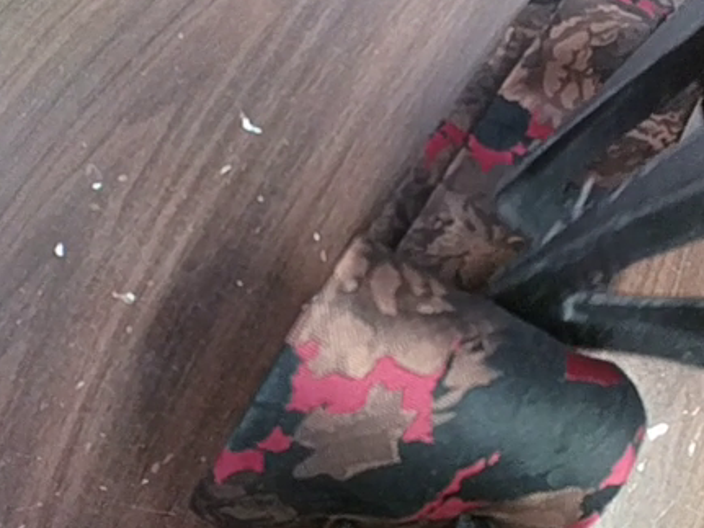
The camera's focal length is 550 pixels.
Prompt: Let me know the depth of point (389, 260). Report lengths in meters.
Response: about 0.089 meters

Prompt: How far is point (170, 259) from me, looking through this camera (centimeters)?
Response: about 14.6 centimeters

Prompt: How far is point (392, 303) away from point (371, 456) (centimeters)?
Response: about 2.5 centimeters

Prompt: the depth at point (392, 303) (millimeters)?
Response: about 85 millimeters

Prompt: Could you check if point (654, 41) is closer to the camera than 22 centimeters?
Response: yep

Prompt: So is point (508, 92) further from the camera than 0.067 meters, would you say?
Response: yep

